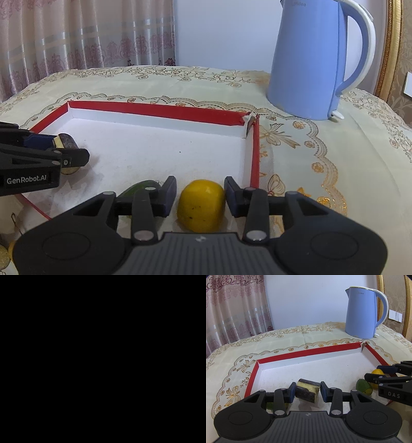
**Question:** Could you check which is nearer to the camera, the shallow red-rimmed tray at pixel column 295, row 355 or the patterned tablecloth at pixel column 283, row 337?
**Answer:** shallow red-rimmed tray

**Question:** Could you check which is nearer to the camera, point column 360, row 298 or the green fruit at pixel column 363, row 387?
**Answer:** green fruit at pixel column 363, row 387

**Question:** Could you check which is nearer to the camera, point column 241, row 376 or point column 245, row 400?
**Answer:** point column 245, row 400

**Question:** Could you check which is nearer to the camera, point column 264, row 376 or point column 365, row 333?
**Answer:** point column 264, row 376

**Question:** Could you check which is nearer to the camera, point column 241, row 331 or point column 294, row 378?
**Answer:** point column 294, row 378

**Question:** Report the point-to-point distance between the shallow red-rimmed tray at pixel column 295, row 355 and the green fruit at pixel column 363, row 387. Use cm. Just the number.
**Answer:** 17.8

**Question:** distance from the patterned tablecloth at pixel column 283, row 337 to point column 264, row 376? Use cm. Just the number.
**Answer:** 25.0

